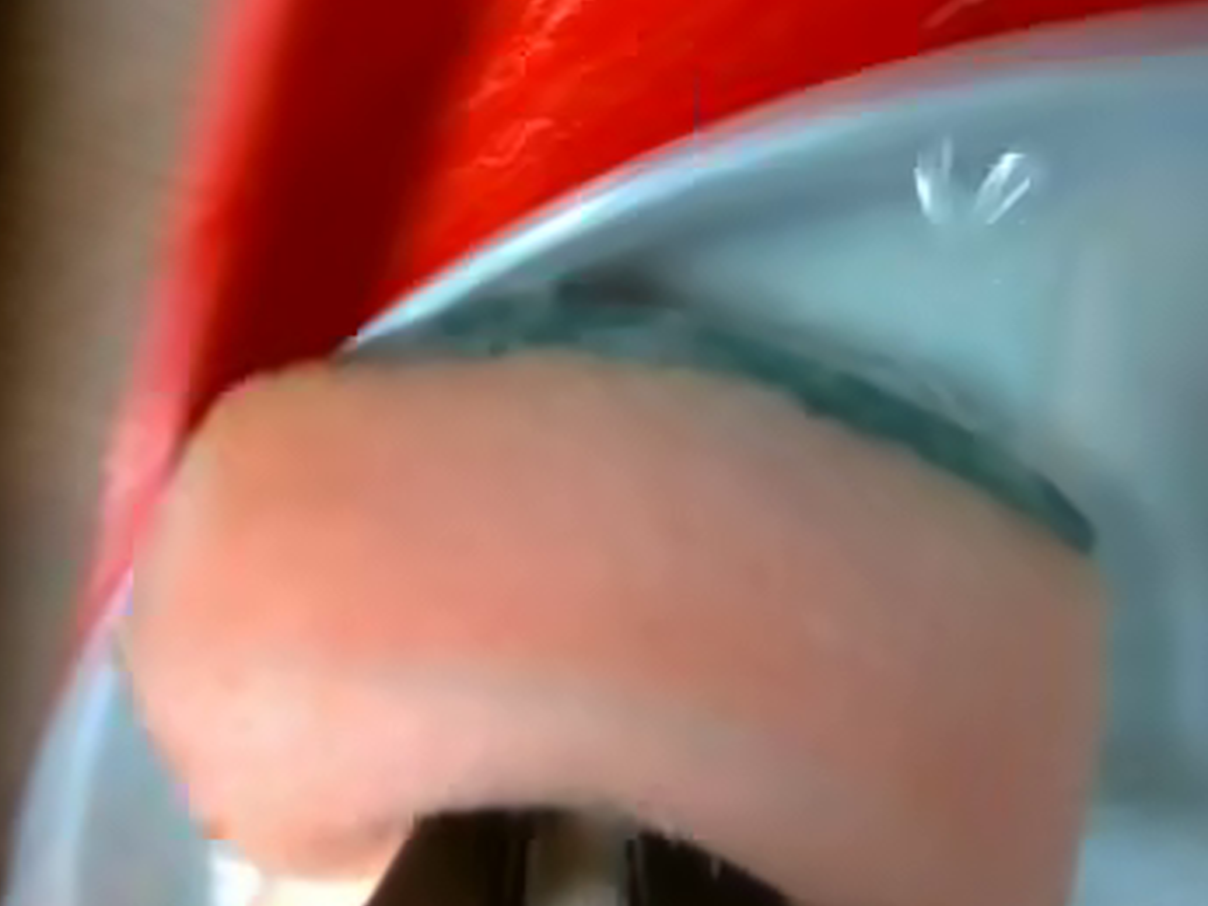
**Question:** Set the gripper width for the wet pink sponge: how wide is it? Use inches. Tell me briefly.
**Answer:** Just about 1.1 inches.

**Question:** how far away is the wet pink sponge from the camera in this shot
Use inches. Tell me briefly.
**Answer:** Roughly 2.9 inches.

